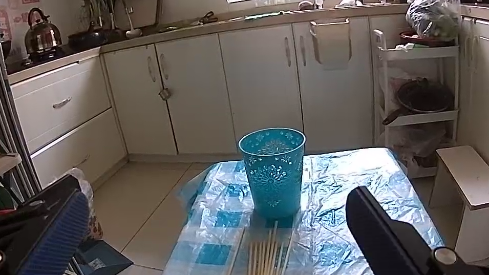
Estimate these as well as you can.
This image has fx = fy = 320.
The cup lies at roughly 23.5 inches from the camera.
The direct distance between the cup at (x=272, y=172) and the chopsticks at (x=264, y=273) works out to 7.8 inches.
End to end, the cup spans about 8.0 inches.
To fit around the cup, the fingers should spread 4.6 inches.
